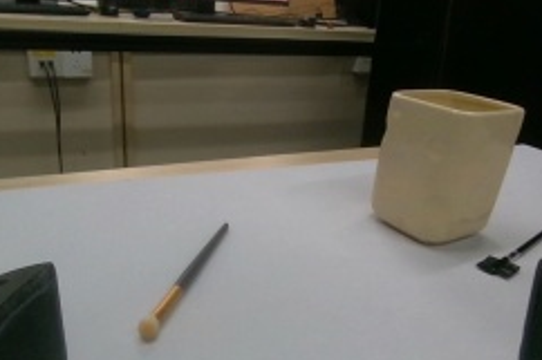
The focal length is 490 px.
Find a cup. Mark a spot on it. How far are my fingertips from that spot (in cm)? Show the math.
Where the fingertips would meet: pixel (286, 281), depth ~ 11.4 cm
Cup: pixel (451, 137), depth ~ 35.5 cm
Ahead = object depth - fingertip depth = 35.5 - 11.4 = 24.1 cm
Right of the fingertips ~ 14.2 cm
Down from the fingertips ~ -8.9 cm
Straight-line distance = sqrt(ahead**2 + right**2 + down**2) = sqrt(24.1**2 + 14.2**2 + (-8.9)**2) = 29.4 cm
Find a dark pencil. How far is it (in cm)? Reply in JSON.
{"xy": [151, 325], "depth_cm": 26.9}
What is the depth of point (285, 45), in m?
1.297
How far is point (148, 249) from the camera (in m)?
0.359
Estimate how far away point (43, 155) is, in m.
1.449
